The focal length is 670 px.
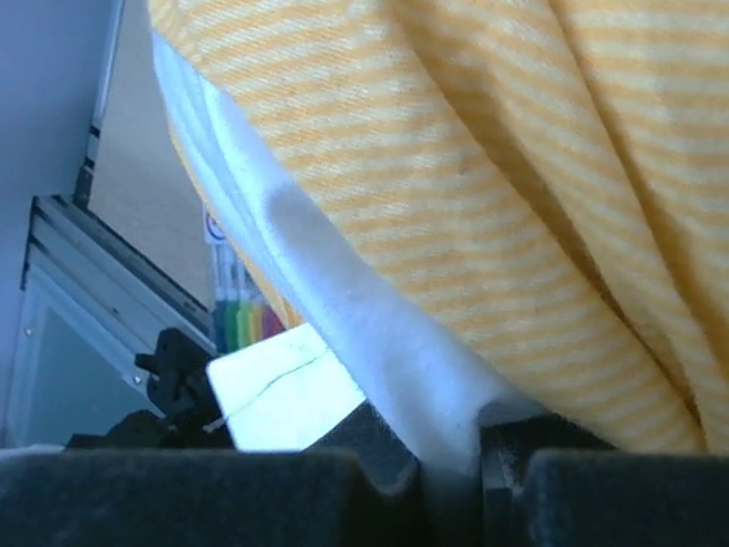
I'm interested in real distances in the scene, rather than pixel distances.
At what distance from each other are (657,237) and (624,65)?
0.072 feet

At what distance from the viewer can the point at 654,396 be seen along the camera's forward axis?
3.29 inches

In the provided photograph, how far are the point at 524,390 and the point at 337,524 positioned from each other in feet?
0.171

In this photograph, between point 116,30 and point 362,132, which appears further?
point 116,30

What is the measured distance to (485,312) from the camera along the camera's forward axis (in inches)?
3.22

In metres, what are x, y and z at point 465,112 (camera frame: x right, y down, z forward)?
(0.013, -0.020, 0.083)

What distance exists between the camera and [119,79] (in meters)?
0.556

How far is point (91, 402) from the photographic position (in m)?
0.643

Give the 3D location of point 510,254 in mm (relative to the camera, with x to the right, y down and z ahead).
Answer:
(18, -2, 80)

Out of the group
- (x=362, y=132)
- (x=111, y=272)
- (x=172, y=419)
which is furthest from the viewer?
(x=111, y=272)

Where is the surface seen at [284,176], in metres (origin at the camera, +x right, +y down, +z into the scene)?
(-0.010, -0.012, 0.088)

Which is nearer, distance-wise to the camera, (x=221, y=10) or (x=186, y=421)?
(x=221, y=10)

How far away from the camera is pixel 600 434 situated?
3.30 inches

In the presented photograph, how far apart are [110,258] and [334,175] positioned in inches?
21.49

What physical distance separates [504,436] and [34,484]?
0.186 ft

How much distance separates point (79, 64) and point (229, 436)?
0.339 metres

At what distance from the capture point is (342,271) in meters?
0.087

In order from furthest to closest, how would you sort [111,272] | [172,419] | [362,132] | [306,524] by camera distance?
[111,272], [172,419], [362,132], [306,524]

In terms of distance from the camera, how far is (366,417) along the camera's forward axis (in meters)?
0.091

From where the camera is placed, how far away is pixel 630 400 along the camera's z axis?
83 millimetres

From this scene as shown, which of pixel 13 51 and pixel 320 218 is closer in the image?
pixel 320 218

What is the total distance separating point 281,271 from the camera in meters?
0.091

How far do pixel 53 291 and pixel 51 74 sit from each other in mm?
190
